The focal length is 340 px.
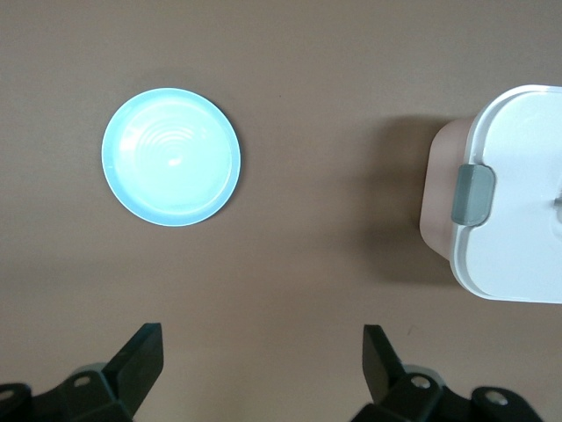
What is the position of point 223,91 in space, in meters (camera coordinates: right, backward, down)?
(-0.083, -0.467, -0.169)

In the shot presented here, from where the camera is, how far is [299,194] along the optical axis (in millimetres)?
501

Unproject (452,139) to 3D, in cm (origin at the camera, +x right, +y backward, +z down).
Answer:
(21.0, -42.0, -9.4)

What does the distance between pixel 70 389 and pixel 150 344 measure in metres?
0.038

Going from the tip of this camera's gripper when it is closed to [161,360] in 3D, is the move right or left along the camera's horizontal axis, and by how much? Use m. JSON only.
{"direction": "left", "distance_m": 0.045}

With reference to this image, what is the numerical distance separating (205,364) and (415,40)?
1.891 ft

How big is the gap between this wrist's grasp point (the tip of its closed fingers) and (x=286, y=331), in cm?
39.5

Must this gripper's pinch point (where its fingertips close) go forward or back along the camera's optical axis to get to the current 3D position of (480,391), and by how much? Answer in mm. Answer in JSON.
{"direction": "back", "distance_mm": 63}

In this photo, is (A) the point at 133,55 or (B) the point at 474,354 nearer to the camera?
(A) the point at 133,55

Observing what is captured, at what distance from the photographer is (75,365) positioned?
0.523 metres

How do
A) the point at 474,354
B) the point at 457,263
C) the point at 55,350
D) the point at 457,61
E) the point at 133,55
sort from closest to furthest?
the point at 457,263, the point at 133,55, the point at 457,61, the point at 55,350, the point at 474,354

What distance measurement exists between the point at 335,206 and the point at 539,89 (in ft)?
0.892

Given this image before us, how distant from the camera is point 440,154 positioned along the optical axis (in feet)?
1.473

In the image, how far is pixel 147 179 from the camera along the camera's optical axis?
475 mm

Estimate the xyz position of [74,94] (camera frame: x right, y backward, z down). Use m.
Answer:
(-0.281, -0.453, -0.161)

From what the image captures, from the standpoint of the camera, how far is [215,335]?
53.2 cm

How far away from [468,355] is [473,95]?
424mm

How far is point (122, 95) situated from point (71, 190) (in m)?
0.151

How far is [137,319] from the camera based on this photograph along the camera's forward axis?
1.698ft

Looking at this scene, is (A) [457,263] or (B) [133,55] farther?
(B) [133,55]

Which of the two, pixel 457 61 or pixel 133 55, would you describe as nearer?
pixel 133 55

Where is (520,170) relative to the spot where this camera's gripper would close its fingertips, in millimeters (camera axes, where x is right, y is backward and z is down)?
(260, -192, -108)

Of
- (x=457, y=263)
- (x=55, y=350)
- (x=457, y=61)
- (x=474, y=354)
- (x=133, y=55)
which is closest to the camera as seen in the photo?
(x=457, y=263)

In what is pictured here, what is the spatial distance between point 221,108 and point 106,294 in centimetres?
32.2

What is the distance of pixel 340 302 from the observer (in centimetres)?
53.8

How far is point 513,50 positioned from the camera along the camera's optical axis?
0.485 metres

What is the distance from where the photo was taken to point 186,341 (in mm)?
530
